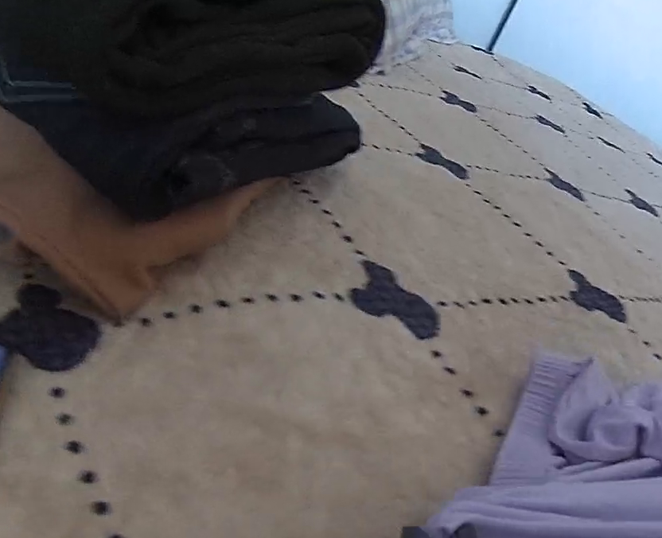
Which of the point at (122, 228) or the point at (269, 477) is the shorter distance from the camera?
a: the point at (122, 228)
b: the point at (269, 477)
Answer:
b
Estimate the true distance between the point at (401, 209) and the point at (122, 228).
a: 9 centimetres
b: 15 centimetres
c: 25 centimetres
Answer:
c
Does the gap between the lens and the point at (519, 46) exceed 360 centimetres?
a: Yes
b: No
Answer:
b
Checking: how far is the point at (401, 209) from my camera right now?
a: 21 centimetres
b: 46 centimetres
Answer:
b
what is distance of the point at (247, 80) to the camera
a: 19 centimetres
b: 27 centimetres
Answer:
b
